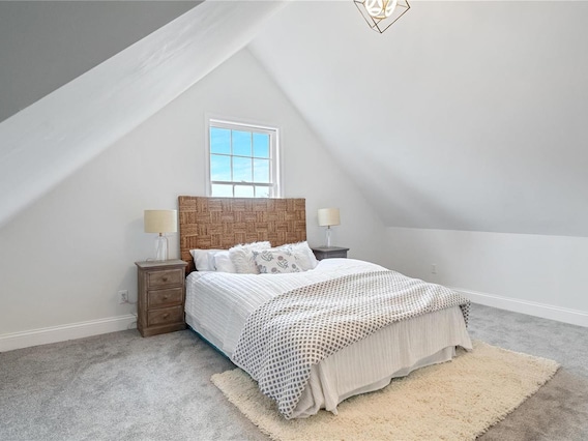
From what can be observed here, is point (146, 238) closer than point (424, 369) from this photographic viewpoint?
No

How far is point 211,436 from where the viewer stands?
1.91 m

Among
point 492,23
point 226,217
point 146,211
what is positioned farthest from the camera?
point 226,217

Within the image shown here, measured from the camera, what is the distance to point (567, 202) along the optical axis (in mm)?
3291

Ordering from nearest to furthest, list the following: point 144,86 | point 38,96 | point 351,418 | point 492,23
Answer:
point 38,96 → point 144,86 → point 351,418 → point 492,23

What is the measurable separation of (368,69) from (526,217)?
2290 millimetres

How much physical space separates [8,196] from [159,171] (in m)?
2.23

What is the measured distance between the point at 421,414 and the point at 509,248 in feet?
9.52

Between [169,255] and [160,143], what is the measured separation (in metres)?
1.19

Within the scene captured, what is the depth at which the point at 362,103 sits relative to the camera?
3871mm

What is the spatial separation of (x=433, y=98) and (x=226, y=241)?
2.65 metres

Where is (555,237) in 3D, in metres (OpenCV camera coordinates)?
(2.79, 0.18, 3.76)

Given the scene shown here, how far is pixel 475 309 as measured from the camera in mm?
4220

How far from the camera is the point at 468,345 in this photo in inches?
113

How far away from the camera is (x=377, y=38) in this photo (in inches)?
123

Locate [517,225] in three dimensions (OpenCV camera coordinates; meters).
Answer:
(2.50, 0.05, 3.96)

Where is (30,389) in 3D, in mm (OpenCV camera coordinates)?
(-1738, 1118, 2449)

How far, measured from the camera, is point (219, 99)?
13.9 feet

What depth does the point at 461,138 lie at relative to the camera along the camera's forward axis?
340 centimetres

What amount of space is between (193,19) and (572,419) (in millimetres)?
2709

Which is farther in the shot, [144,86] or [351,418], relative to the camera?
[351,418]

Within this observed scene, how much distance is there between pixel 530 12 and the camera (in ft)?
7.35

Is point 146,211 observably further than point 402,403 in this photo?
Yes
